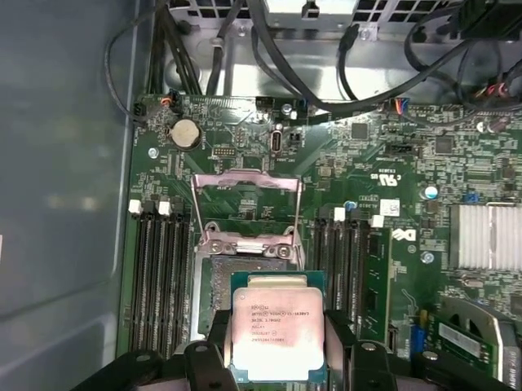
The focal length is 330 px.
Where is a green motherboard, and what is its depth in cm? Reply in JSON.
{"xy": [373, 166], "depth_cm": 22.5}
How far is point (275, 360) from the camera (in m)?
0.15
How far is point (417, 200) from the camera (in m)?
0.22
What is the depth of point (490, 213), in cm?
21.2
